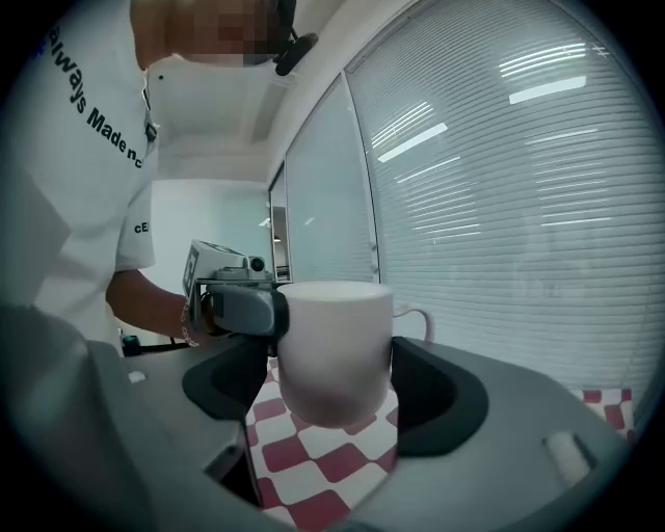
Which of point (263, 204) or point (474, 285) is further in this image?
point (263, 204)

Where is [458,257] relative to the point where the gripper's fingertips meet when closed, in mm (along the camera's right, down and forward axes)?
(387, -70, 285)

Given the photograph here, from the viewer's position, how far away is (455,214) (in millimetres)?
387

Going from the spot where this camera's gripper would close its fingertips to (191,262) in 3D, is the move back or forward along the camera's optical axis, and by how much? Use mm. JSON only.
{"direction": "forward", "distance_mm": 41}

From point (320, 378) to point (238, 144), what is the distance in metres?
3.326

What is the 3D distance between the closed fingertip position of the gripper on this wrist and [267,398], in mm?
430

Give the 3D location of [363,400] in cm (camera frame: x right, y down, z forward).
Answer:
(1.9, 8.0, 7.4)

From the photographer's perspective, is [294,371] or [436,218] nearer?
[294,371]

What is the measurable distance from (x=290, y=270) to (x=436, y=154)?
4.854ft

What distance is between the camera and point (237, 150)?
2.103 metres

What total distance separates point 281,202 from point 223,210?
2.972 feet

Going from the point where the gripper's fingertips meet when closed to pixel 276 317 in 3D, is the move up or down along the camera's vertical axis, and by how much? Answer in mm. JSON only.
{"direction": "up", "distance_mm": 24}

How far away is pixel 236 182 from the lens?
2.116m

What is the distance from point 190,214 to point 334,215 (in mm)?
2312

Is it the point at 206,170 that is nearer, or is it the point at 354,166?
the point at 354,166

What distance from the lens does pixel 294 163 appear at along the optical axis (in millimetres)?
1338

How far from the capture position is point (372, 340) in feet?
0.240

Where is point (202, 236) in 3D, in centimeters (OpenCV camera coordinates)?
(-185.9, -38.7, 190.4)

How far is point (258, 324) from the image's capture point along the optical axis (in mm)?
79

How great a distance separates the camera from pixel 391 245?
595 millimetres

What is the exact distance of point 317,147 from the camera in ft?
3.196

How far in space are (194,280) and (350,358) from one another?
16.2 centimetres

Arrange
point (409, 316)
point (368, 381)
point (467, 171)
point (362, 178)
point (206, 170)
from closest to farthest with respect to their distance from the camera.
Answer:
point (368, 381) → point (467, 171) → point (409, 316) → point (362, 178) → point (206, 170)

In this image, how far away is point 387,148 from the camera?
1.792 ft

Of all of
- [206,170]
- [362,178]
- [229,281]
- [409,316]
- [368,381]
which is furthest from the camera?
[206,170]

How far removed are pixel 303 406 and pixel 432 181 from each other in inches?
24.03

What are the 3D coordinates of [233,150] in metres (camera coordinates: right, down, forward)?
(-1.634, -1.905, 2.071)
